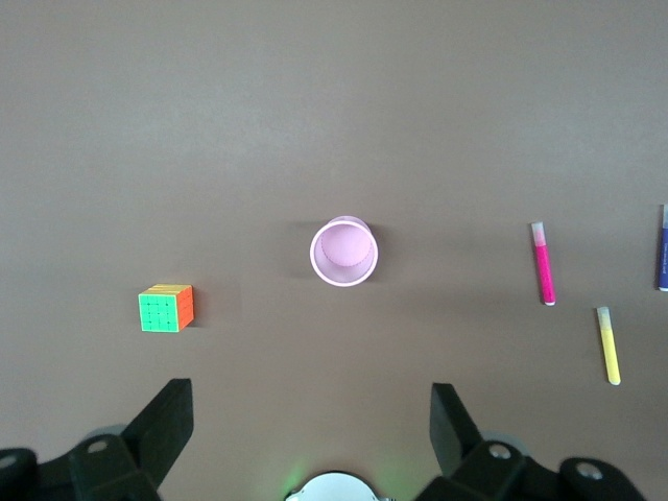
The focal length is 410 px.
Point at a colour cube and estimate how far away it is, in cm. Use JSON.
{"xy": [165, 305], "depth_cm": 61.4}
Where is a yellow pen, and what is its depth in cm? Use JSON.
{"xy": [603, 312], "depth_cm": 62.6}
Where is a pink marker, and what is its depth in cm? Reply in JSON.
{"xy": [539, 232], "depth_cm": 60.7}
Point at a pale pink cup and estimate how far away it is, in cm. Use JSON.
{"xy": [344, 247], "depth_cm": 62.9}
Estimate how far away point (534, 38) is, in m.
0.562
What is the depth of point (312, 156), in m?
0.614
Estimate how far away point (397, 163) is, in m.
0.608
